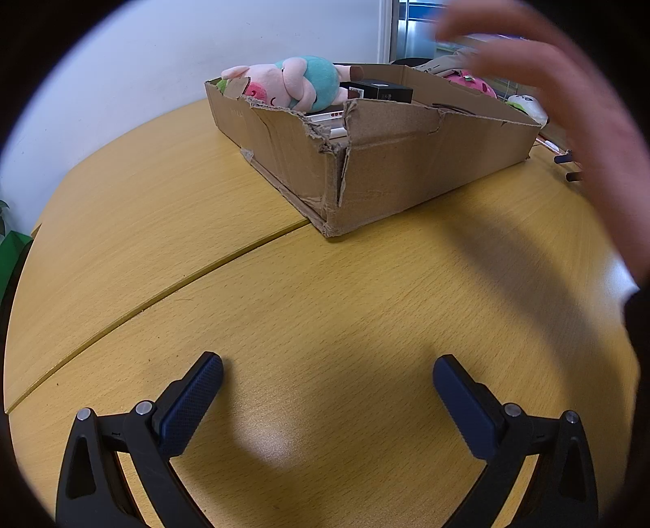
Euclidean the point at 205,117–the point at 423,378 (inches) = 22.4
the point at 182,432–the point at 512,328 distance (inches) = 7.4
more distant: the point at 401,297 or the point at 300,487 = point at 401,297
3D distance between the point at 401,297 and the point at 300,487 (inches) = 4.7
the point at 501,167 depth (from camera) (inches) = 9.7
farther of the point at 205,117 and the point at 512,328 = point at 205,117
